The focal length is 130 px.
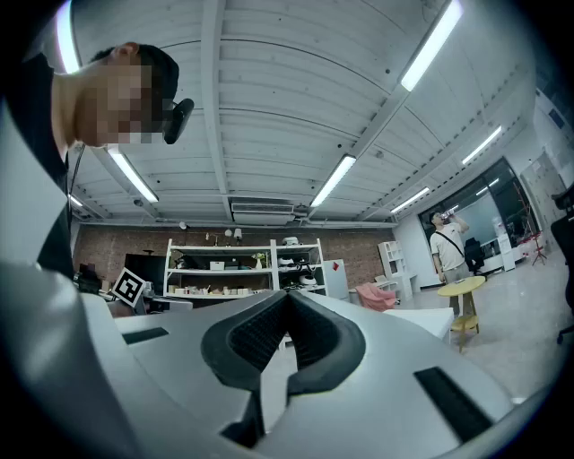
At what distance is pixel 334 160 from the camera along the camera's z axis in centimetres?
209.4

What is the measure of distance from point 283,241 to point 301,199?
3.404 ft

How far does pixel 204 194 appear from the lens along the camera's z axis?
230.1cm

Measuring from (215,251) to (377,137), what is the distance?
329.7 cm

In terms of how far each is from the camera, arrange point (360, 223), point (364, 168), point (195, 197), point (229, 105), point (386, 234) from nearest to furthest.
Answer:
point (229, 105) < point (364, 168) < point (195, 197) < point (360, 223) < point (386, 234)

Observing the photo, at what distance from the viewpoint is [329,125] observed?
1.51 metres

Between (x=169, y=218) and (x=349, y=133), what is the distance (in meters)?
4.53

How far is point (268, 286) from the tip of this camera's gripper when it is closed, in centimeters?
309.0

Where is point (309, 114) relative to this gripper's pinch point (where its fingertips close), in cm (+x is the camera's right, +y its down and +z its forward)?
(26.7, -139.4, 126.0)

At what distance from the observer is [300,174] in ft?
7.82

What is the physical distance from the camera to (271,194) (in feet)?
9.10

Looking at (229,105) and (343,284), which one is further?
(343,284)

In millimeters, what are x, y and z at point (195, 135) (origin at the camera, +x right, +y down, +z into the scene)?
(-1226, -1171, 1383)

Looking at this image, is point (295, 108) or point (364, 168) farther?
point (364, 168)

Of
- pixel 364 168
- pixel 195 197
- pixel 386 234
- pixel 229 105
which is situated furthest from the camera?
pixel 386 234

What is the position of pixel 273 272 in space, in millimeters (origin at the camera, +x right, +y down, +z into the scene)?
(-266, 891, 2411)

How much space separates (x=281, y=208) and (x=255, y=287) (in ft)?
6.01

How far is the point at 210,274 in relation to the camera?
257.0 centimetres

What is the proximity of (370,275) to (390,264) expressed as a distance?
1.02 m

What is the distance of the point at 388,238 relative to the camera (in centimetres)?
455.5

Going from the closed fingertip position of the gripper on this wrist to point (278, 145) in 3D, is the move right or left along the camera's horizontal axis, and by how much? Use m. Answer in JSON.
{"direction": "left", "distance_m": 0.134}

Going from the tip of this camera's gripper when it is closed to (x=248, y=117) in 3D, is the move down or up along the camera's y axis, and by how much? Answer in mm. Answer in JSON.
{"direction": "up", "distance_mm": 1327}

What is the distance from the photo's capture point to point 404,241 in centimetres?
423.5

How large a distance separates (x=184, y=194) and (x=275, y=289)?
261.3 cm

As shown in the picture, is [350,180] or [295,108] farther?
[350,180]

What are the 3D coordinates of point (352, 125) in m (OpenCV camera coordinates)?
(0.861, -1.353, 1.494)

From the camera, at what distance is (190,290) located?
2.00m
